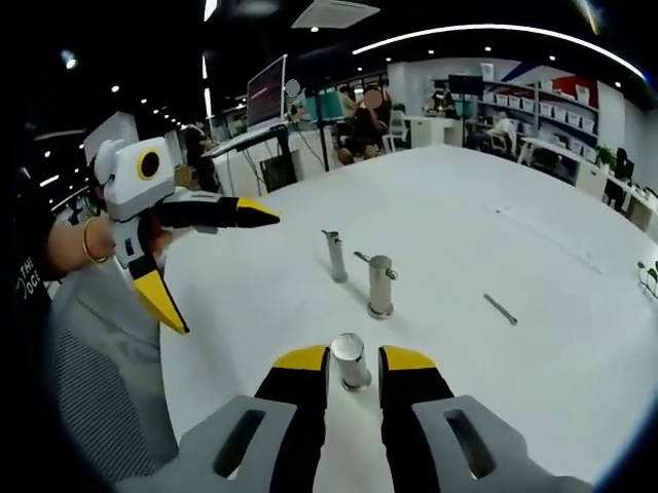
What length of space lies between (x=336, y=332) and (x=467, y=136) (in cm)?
450.1

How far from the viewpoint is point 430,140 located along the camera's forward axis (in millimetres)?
2859

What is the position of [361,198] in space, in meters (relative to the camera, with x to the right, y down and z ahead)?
(0.039, -0.108, 0.442)

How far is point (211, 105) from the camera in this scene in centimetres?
349.1

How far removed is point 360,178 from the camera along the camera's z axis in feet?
1.810

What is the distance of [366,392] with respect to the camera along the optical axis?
148 mm

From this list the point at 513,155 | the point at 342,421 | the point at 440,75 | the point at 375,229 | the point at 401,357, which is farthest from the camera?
the point at 440,75

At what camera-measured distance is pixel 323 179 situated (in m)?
0.585

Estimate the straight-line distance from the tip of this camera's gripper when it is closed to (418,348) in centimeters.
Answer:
8.5

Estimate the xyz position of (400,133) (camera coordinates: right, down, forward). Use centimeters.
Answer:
(98.9, -201.6, 324.3)

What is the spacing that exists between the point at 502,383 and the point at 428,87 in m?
5.981

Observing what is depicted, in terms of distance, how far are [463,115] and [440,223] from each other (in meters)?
3.884

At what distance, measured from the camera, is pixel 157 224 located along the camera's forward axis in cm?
16.6

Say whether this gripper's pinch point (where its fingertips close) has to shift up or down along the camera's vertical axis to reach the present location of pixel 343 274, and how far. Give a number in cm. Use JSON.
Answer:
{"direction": "up", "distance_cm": 3.4}

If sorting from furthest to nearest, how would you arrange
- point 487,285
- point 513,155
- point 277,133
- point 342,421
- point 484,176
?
point 513,155
point 277,133
point 484,176
point 487,285
point 342,421

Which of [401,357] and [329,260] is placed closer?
[401,357]

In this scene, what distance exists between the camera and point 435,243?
29.0 cm

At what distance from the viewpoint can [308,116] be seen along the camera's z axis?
1.685 metres

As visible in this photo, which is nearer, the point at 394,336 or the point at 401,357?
the point at 401,357

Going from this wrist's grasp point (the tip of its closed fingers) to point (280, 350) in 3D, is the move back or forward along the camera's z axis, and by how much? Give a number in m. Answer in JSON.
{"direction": "forward", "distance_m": 0.063}

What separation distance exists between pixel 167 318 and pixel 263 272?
0.629 feet

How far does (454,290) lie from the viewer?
219mm

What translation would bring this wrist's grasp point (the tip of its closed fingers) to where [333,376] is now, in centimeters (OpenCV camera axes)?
(-1.2, 4.6, 3.8)

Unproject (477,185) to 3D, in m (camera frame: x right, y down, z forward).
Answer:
(0.339, -0.164, 0.454)

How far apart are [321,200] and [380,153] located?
2.011m

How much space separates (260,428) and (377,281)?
0.149 meters

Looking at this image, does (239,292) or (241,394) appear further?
(239,292)
